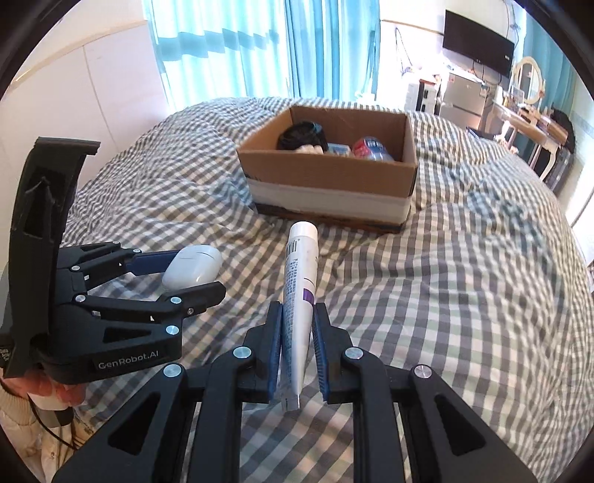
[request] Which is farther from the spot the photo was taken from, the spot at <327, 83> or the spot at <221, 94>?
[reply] spot at <327, 83>
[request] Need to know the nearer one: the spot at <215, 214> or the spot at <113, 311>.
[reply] spot at <113, 311>
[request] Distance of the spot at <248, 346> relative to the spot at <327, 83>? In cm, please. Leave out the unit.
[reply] 252.2
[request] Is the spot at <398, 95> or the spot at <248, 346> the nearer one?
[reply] spot at <248, 346>
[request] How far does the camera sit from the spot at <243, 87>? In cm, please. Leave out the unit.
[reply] 133.7
